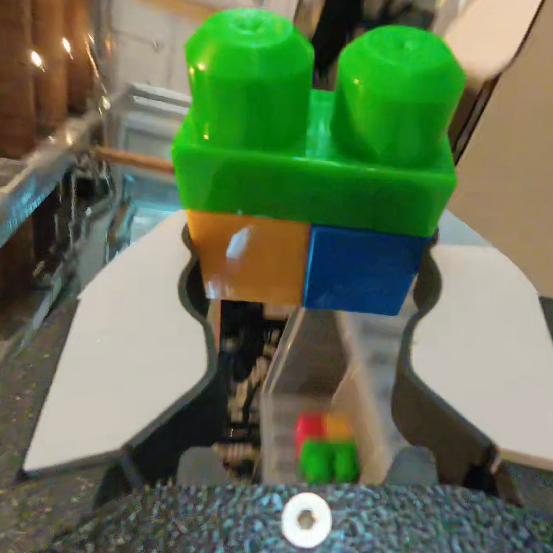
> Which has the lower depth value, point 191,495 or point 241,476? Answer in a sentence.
Point 191,495 is closest.
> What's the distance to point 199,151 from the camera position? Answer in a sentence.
It's roughly 8.8 centimeters from the lens.
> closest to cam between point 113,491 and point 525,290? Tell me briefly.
Point 113,491, I think.
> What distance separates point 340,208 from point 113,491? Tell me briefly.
approx 6.8 centimeters
